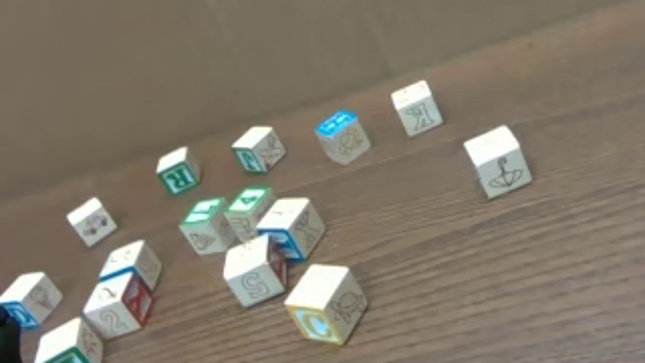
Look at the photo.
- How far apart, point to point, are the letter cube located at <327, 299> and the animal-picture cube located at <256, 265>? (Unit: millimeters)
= 74
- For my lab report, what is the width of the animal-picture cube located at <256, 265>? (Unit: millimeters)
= 39
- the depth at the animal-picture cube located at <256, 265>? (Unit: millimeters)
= 414
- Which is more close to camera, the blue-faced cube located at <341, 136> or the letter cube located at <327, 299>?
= letter cube
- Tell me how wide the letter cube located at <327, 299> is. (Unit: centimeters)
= 3.9
